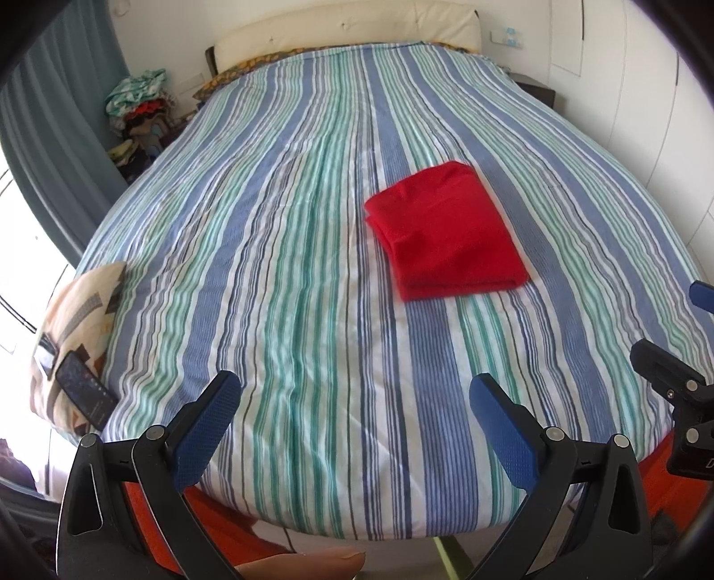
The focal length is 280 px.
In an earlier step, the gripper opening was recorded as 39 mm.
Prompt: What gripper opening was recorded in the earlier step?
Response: 39 mm

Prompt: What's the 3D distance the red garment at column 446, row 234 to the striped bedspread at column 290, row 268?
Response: I'd say 22.9 centimetres.

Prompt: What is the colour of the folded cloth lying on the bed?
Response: The folded cloth is red.

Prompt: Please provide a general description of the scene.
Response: The photo shows a bedroom in which a large bed with a striped cover fills most of the view, with a folded cloth lying on top of it. A curtain hangs on the left, a pile of fabric items sits near the far left corner of the bed, and pale panelled doors line the right side. Parts of black grippers with blue pads are visible in the foreground.

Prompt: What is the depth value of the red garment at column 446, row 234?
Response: Around 35.8 centimetres.

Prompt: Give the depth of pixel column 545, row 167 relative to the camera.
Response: The depth is 48.4 centimetres.

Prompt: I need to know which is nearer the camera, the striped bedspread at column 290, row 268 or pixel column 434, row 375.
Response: Pixel column 434, row 375 is nearer.

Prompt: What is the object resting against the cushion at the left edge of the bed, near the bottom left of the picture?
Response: It is a dark smartphone.

